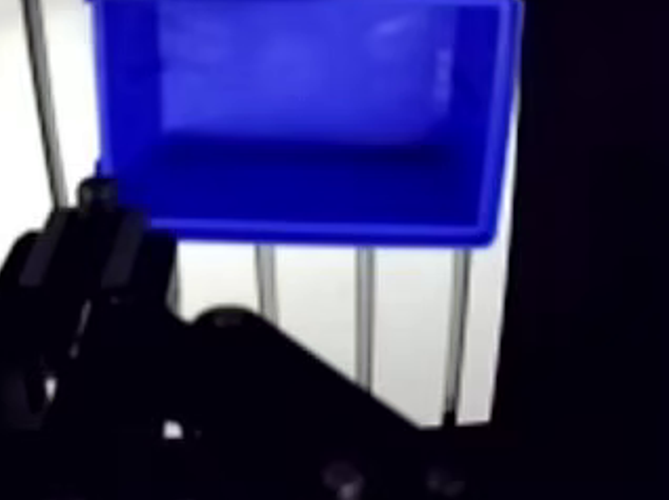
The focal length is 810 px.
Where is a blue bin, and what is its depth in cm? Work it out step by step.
Pixel: (308, 85)
Edges: (100, 102), (510, 107)
Apparent size = √((510 − 100)² + (107 − 102)²) = 410 px
Actual size ≈ 16.8 cm
Distance from the camera = focal length × actual size ÷ apparent size = 810 × 16.8 ÷ 410 = 33.2 cm
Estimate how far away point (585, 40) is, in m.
1.25
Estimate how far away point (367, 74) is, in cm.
36.5
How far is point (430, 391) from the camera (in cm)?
42.7
